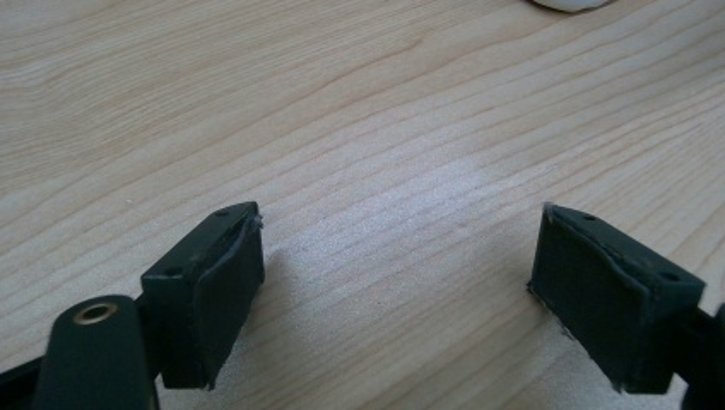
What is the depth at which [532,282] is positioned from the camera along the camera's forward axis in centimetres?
10.6

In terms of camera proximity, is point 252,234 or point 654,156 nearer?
point 252,234

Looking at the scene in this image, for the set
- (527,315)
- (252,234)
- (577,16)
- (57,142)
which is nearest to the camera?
(252,234)

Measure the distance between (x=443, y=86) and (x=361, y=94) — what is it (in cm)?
3.2

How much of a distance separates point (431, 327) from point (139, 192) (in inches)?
3.92

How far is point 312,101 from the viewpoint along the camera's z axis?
0.450ft

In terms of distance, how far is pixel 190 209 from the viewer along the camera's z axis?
0.116 metres

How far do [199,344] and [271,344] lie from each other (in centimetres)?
4.0

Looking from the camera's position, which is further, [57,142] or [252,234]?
[57,142]

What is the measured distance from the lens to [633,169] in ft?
0.414

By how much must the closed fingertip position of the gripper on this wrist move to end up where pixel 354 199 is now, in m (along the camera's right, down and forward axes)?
(-0.012, -0.009, 0.006)

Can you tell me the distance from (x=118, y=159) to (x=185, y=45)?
0.187 feet

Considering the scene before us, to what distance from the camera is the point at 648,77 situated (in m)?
0.146

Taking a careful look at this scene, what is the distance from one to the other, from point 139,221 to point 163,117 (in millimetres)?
41

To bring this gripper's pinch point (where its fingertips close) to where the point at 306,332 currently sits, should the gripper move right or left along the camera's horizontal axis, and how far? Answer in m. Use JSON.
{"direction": "left", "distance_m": 0.025}

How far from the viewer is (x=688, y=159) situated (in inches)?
5.05

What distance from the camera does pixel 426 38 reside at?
154 mm

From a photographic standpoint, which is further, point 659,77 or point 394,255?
point 659,77

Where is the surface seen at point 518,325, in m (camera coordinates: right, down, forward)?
(0.044, 0.033, 0.103)

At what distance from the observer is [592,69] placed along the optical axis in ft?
0.485

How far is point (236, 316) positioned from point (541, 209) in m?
0.096

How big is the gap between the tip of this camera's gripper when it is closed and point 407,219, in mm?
6

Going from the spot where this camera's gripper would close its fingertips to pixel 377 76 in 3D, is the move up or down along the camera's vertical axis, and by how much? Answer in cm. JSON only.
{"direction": "up", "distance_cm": 5.8}

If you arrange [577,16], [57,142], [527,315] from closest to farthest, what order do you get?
1. [527,315]
2. [57,142]
3. [577,16]

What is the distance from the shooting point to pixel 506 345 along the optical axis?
10.0cm

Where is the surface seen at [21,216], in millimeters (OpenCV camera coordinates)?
(-105, 3, 113)

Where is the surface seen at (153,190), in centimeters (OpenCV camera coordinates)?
(-6.7, -0.5, 11.9)
